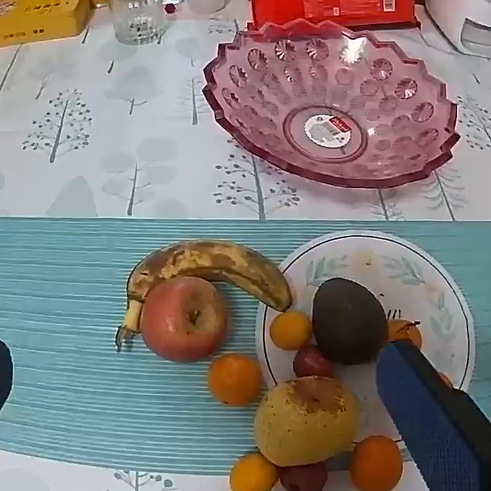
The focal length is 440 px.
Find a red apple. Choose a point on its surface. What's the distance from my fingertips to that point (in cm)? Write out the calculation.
Where the fingertips would meet: at (187, 332), depth ≈ 13.1 cm
Red apple: at (185, 312), depth ≈ 30.7 cm
Ahead = object depth − fingertip depth = 30.7 − 13.1 = 17.6 cm
Right of the fingertips ≈ -0.2 cm
Down from the fingertips ≈ 3.2 cm
Distance = √(ahead² + right² + down²) = √(17.6² + (-0.2)² + 3.2²) = 17.9 cm
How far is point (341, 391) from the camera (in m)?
0.27
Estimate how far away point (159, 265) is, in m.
0.36
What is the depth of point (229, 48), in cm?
47.7
